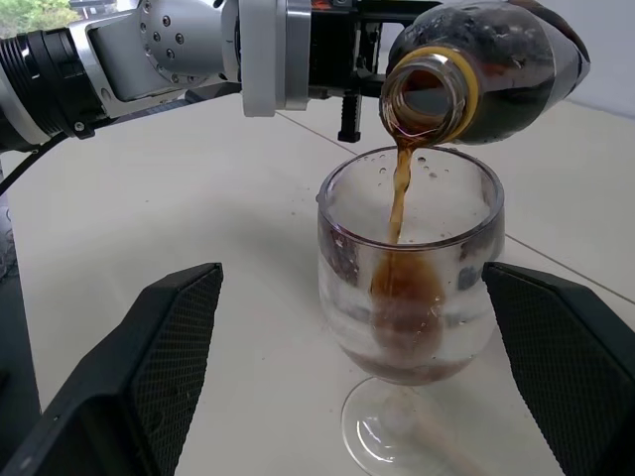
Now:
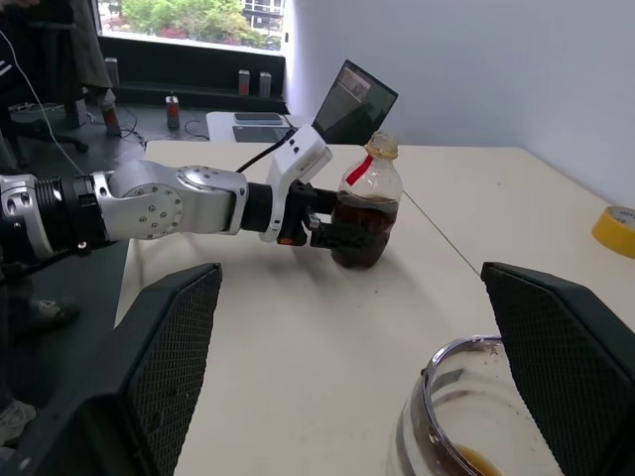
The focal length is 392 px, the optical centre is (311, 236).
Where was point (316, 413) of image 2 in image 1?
[267, 324]
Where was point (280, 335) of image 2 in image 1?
hidden
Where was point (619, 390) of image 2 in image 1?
on the gripper
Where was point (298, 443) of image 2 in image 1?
[258, 355]
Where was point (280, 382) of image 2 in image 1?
[224, 313]
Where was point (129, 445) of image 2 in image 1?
on the gripper
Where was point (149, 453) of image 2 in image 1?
on the gripper
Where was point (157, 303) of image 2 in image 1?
on the gripper
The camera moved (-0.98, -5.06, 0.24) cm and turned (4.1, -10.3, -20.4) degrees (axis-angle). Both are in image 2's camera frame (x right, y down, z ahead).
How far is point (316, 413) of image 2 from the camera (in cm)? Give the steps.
Same point in image 1: (267, 324)
Lens distortion: small
Corrected for the turn = (267, 324) rotated by (-4.1, 10.3, 20.4) degrees = (303, 344)
Disparity in y = 344 - 413 = -69 px
Pixels from centre = 344 - 236 = 108 px
Depth = (focal length · move down - pixels from centre · move ahead) / disparity = (392 · (-5.06) - 108 · 0.24) / (-69) = (-1983.52 - 25.92) / (-69) = -2009.44 / (-69) = 29.1 cm
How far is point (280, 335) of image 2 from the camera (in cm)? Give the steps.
Same point in image 1: hidden, so can't triangulate
Depth by eye ≈ 34.1 cm
